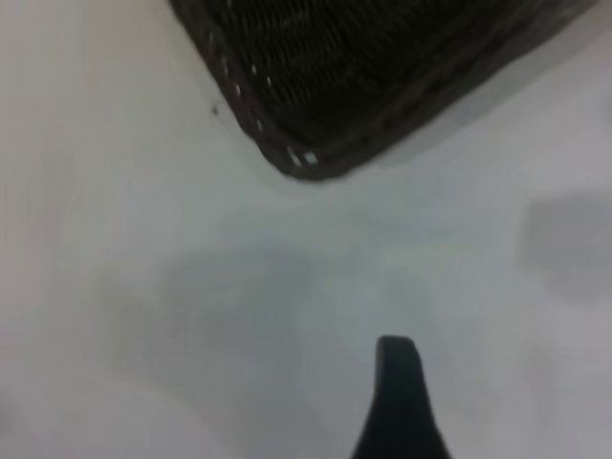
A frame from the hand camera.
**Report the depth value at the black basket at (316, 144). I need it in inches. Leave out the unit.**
10.0

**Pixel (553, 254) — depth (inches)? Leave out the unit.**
12.1

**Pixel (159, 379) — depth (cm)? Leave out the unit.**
44.1

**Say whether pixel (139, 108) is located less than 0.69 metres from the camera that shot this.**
Yes.

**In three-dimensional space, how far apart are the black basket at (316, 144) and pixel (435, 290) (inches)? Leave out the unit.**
5.1

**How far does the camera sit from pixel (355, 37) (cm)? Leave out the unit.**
33.0

